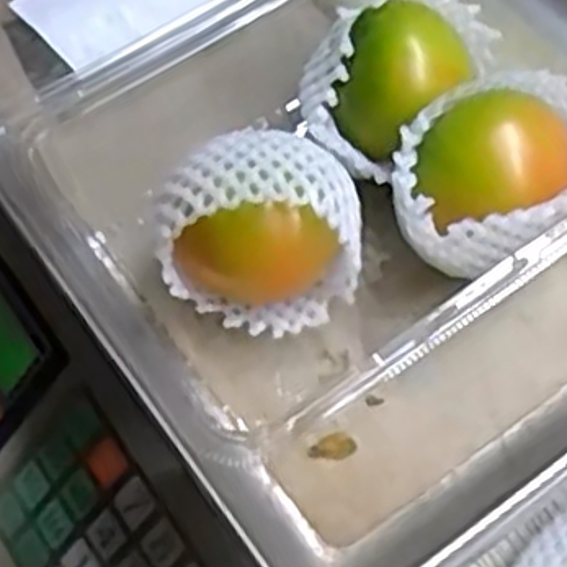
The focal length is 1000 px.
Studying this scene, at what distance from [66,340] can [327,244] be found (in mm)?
113

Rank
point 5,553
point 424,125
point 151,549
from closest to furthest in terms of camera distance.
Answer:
1. point 424,125
2. point 151,549
3. point 5,553

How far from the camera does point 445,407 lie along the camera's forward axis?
316mm

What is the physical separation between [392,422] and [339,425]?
0.017 m

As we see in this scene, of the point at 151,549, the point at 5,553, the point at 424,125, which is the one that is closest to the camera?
the point at 424,125

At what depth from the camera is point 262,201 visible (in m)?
0.291

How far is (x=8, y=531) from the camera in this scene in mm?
379

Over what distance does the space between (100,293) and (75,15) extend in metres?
0.137

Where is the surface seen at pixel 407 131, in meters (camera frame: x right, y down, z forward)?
(0.037, -0.045, 0.297)

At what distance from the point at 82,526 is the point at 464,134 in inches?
7.52

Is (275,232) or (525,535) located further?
(525,535)

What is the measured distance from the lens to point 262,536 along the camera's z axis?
0.298 meters

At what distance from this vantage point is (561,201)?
11.05 inches

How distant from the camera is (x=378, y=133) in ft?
1.042

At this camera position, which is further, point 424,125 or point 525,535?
point 525,535

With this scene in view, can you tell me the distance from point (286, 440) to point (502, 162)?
0.354 feet

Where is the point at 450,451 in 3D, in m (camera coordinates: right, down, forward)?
(0.052, 0.052, 0.308)

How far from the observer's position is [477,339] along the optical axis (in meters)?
0.327

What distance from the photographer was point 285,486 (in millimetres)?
306

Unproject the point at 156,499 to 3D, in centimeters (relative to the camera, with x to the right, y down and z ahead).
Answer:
(-4.3, 7.3, 34.0)

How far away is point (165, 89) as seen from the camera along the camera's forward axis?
0.377 m

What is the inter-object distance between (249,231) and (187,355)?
0.052 meters
